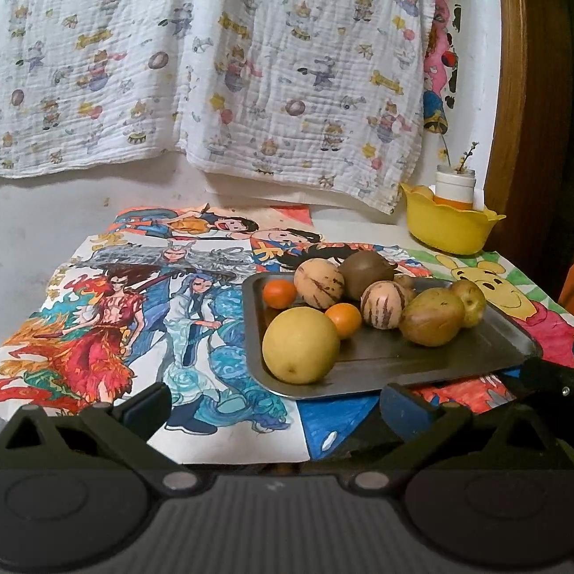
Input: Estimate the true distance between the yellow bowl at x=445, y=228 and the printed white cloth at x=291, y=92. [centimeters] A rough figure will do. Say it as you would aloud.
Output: thirty-seven centimetres
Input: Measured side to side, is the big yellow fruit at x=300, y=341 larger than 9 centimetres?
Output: no
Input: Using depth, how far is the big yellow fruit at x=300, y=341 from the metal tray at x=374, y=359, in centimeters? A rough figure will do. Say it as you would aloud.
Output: nine centimetres
